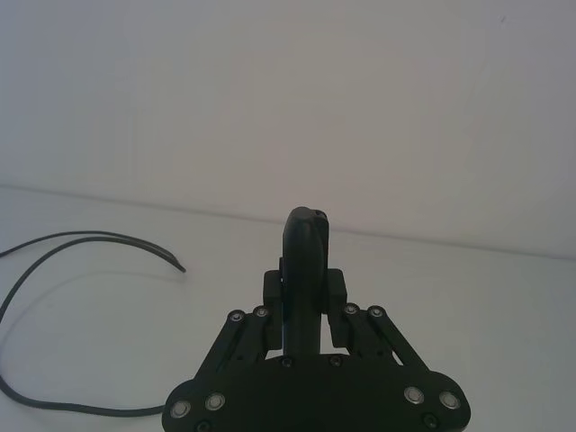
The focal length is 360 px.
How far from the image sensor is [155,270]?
18.65 inches

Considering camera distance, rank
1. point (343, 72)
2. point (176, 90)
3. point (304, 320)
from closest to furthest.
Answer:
point (304, 320)
point (343, 72)
point (176, 90)

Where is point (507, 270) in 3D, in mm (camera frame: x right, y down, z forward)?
(310, 78, 500)

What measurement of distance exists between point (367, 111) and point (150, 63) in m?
0.34

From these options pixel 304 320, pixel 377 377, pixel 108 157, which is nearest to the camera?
pixel 377 377

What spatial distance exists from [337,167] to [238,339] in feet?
1.45

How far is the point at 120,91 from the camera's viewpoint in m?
0.57

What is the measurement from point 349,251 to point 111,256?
1.118ft

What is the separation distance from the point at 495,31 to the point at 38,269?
2.147 feet

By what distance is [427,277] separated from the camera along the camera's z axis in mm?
480

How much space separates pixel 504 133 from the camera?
1.553ft

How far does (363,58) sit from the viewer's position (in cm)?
46.7

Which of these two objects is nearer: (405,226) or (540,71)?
(540,71)

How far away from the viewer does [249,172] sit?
59.4 cm

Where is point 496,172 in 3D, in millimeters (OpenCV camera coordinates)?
(295, -62, 501)

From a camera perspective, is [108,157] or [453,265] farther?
[108,157]

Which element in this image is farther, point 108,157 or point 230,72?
point 108,157

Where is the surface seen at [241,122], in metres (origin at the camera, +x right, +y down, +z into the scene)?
(-0.075, -0.146, 0.554)

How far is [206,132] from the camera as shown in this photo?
0.58m

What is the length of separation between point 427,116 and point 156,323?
437 mm

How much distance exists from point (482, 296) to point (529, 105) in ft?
0.83

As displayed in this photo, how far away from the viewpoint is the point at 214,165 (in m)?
0.60

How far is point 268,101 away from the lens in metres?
0.53
